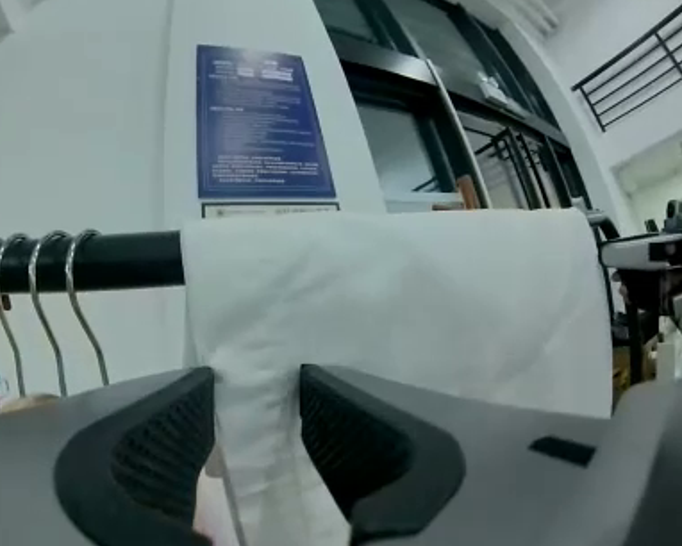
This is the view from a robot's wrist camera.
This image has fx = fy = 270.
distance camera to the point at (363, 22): 1657 millimeters
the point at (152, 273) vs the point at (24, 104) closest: The point at (152, 273)
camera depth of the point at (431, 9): 2326 millimeters
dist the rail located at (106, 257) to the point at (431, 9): 3877 millimeters
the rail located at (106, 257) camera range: 87 millimeters
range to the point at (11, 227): 253 millimeters
